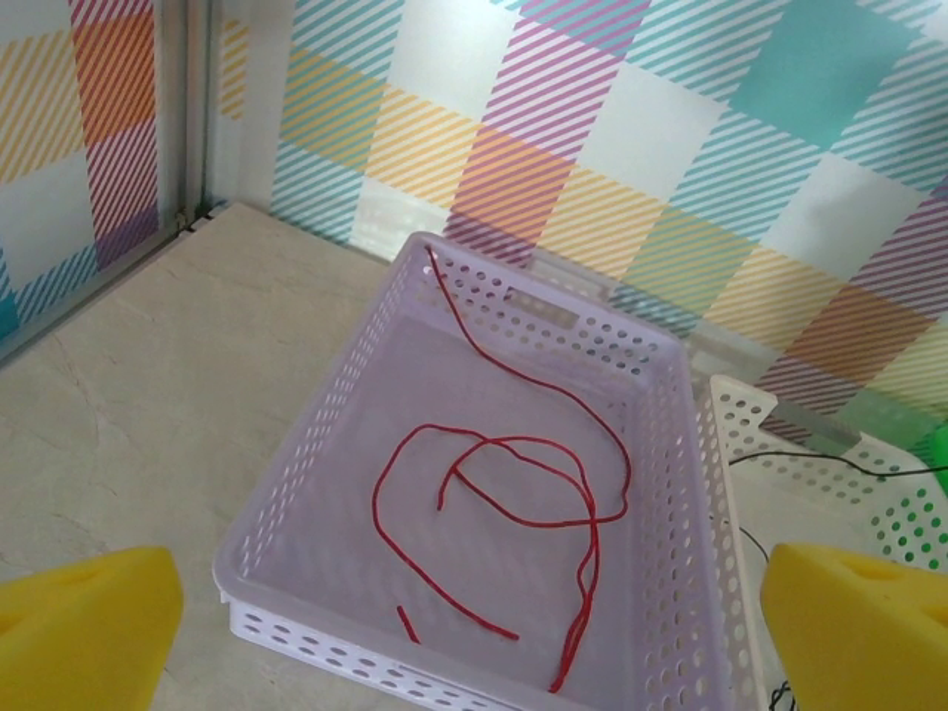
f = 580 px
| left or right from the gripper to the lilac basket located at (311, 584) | Left. |
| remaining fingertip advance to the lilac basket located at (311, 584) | 17.7 centimeters. |
